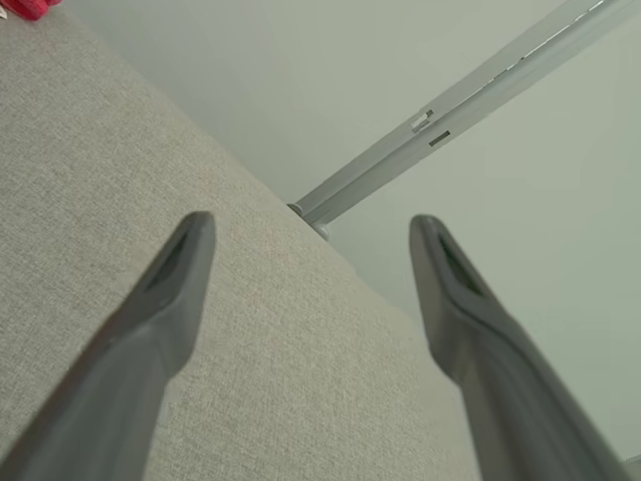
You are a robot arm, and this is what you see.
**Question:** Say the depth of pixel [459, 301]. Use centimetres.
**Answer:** 8.4 cm.

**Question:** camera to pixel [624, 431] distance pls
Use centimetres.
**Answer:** 121.5 cm.

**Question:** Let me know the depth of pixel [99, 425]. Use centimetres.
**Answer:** 6.2 cm.

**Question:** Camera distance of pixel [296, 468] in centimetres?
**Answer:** 28.6 cm.

